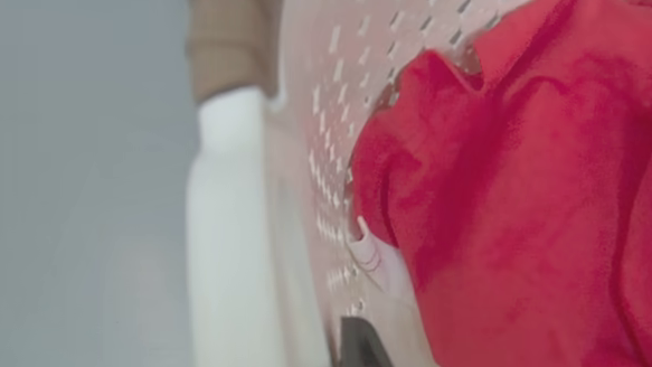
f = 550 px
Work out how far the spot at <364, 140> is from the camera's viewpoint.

17.4 centimeters

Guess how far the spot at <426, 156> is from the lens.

17.2 centimeters

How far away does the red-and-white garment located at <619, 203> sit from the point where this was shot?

16.9 centimeters

